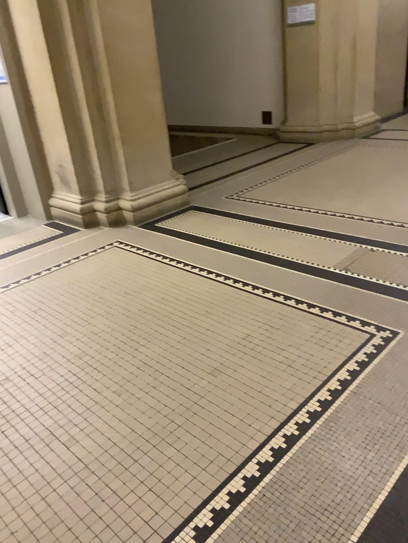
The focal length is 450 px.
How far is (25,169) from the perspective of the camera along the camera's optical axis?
14.8 feet

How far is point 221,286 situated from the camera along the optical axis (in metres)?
2.86

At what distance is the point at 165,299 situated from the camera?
2.79 m

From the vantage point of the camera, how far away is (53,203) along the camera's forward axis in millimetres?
4312

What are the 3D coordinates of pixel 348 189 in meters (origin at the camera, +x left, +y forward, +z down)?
(-1.41, 4.37, -0.74)

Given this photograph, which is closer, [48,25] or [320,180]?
[48,25]

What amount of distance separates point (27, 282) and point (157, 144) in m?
1.77

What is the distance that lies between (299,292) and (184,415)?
1.15m

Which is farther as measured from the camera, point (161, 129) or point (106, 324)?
point (161, 129)

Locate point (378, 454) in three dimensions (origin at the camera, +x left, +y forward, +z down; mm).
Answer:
(-613, 1582, 661)

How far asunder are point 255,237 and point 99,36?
203 centimetres

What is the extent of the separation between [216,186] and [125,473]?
143 inches

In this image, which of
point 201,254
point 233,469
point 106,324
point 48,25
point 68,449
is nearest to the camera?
point 233,469

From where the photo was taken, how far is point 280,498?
147cm

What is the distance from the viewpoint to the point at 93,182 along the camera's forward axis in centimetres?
416

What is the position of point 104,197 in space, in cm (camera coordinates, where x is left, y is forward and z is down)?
(92, 419, -63)

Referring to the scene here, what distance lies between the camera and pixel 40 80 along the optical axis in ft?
13.1

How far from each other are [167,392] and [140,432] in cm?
25

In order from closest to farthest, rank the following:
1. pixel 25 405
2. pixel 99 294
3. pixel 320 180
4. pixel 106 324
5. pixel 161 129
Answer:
pixel 25 405
pixel 106 324
pixel 99 294
pixel 161 129
pixel 320 180

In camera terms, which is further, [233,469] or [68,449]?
[68,449]

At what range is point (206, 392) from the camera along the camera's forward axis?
1.98m

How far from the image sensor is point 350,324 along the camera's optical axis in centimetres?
233

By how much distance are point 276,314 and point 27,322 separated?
1465 millimetres
